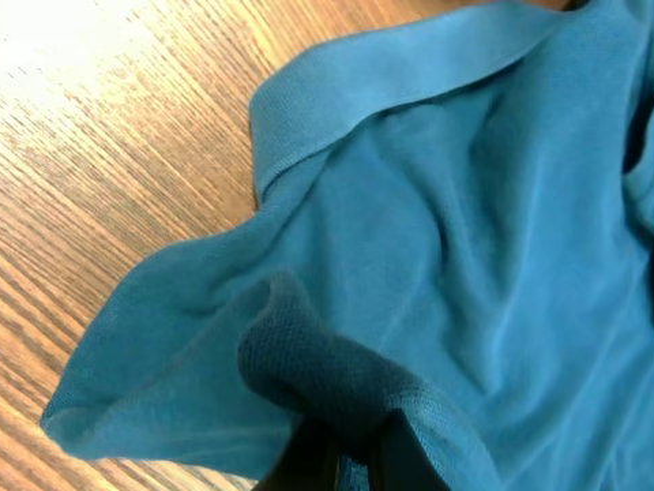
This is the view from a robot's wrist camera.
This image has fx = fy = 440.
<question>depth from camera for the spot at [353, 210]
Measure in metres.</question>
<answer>It's 0.207 metres away.</answer>
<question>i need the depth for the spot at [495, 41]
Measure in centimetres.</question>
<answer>21.1 centimetres or so.</answer>
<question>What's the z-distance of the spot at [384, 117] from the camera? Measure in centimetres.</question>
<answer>Depth: 20.8 centimetres.</answer>
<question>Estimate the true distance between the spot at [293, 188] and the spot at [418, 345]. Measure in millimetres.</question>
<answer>Somewhere around 108 millimetres.</answer>
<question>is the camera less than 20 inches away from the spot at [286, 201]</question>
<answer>Yes.</answer>
